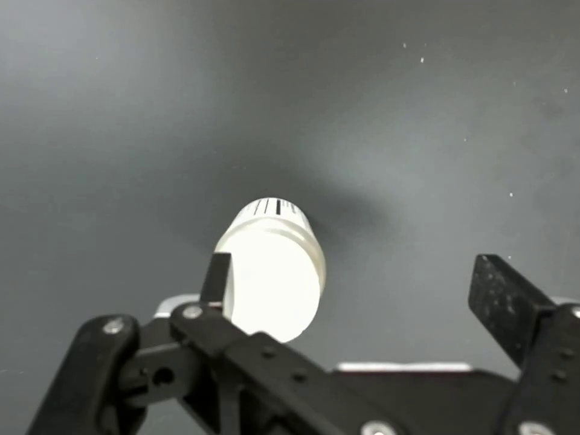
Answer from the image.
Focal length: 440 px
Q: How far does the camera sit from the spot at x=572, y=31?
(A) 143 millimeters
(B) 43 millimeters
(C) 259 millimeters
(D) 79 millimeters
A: (C)
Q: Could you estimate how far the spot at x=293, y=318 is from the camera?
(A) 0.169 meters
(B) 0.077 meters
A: (A)
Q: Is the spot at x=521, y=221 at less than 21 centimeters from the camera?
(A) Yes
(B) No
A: (B)
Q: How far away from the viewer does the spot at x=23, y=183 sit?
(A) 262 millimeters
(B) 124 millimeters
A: (A)
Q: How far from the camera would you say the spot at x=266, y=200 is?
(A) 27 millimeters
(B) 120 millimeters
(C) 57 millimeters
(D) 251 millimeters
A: (D)
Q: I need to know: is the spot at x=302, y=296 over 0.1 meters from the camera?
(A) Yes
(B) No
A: (A)
